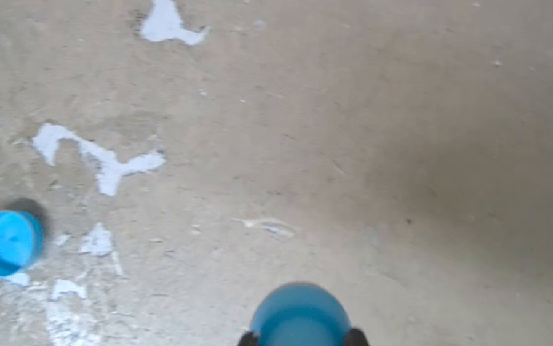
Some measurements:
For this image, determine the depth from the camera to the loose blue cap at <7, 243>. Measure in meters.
About 0.20 meters.
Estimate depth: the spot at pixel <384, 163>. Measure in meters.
About 0.18 meters.
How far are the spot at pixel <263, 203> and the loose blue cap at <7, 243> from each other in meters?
About 0.12 meters.
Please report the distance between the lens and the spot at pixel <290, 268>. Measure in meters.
About 0.19 meters.
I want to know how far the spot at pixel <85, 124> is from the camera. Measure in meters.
About 0.20 meters.
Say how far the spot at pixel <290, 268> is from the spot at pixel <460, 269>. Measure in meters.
About 0.07 meters.
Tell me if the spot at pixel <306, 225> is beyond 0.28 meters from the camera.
No.
